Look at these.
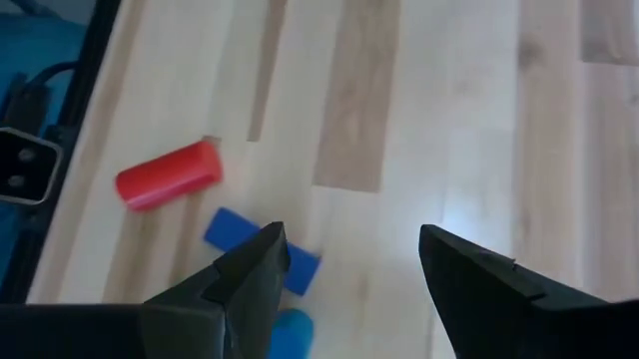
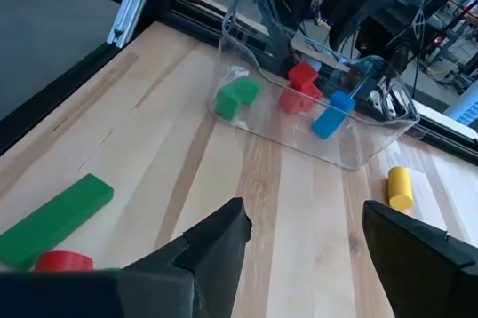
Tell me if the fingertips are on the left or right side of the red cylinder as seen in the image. Right
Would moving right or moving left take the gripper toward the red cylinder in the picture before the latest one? Left
